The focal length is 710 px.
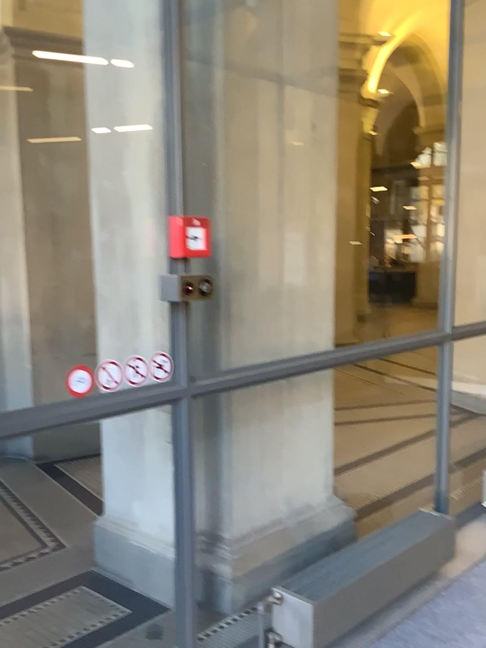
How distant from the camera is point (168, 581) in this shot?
318 cm

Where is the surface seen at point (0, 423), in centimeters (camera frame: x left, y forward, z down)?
(67, 195, 28)

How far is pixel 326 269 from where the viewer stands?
3.74 metres

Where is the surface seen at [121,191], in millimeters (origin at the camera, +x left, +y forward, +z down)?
(556, 3261, -604)

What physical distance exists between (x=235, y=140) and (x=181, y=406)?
4.34ft

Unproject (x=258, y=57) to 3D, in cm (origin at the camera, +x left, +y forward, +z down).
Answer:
(-7, 326, -120)

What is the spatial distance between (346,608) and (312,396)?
1.16 m

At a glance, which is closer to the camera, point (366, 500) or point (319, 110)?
point (319, 110)

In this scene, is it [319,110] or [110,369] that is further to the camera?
[319,110]

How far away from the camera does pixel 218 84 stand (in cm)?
307

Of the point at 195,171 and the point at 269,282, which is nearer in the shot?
the point at 195,171

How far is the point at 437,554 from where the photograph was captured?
352cm

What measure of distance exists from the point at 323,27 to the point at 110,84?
1.10 m

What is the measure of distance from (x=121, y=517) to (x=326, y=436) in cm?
116

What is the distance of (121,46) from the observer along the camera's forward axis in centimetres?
318

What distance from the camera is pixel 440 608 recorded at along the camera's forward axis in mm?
3155

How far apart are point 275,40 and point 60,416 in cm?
212

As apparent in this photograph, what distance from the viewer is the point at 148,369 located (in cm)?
236

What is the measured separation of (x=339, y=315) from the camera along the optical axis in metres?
4.07

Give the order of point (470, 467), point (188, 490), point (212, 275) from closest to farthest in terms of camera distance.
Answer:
point (188, 490) → point (212, 275) → point (470, 467)

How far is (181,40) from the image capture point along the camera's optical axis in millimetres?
2335

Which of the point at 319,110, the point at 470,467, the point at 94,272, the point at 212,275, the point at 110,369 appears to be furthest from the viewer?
the point at 470,467

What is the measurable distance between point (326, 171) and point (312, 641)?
87.8 inches
